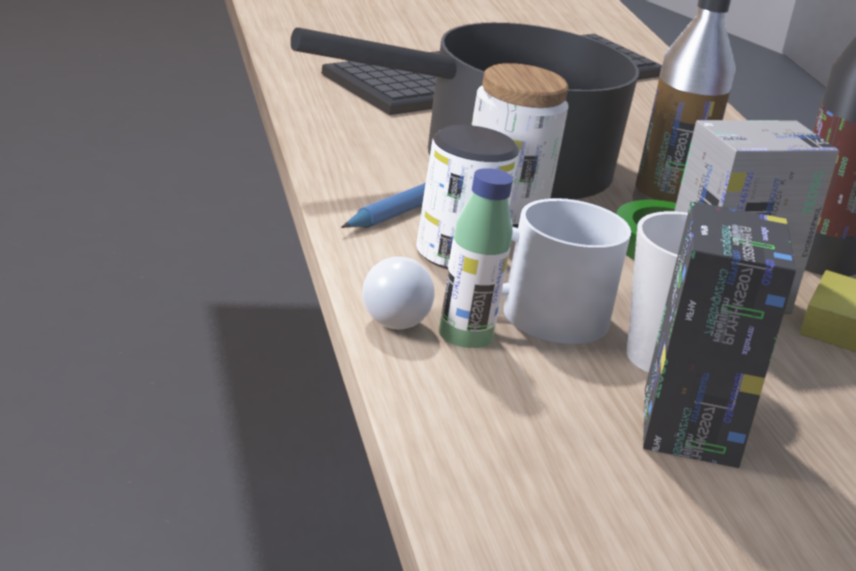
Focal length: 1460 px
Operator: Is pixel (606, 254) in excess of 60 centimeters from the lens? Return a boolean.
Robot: True
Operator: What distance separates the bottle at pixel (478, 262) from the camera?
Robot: 111 centimeters
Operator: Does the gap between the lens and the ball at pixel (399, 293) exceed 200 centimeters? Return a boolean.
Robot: False
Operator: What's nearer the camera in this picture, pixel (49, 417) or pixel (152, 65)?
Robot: Pixel (49, 417)
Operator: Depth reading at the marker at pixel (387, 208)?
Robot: 132 centimeters
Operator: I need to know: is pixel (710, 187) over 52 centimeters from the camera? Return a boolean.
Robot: True
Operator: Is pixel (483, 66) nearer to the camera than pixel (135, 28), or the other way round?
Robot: Pixel (483, 66)
